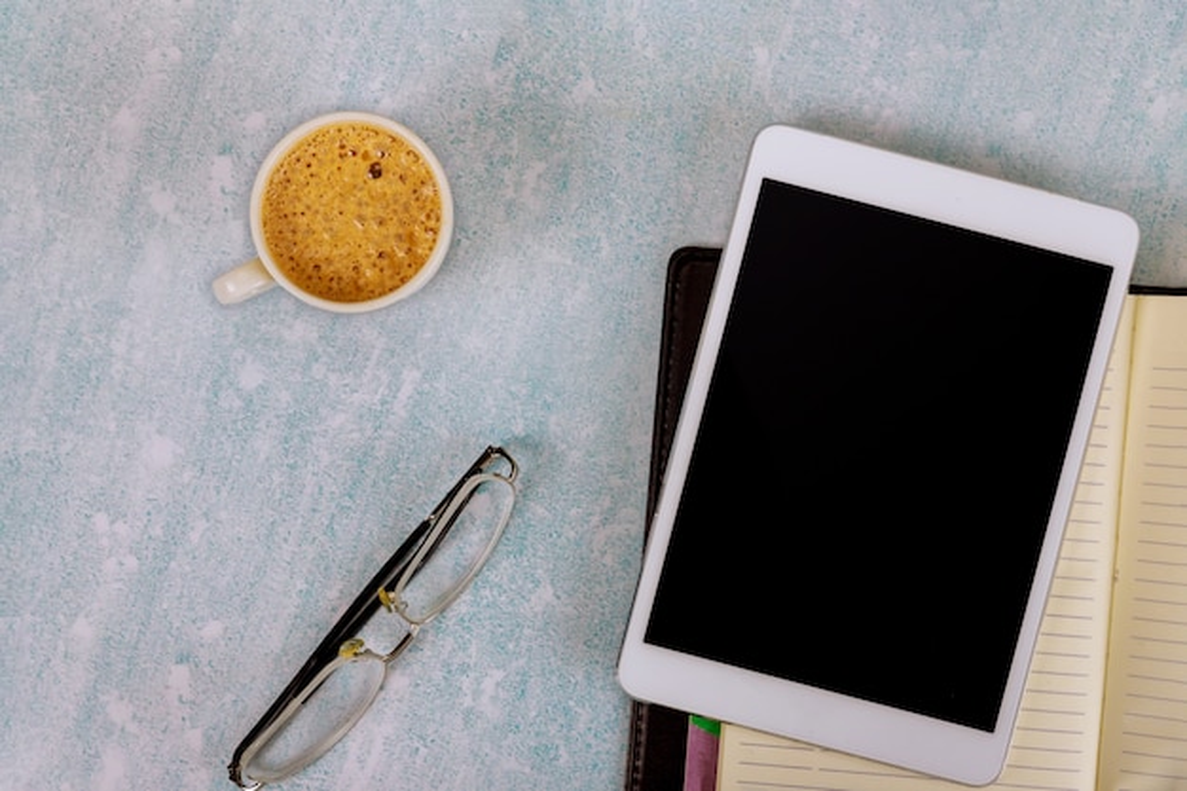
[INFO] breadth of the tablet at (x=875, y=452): 126 millimetres
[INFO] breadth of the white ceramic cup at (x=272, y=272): 64 millimetres
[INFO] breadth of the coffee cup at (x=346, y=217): 66 millimetres
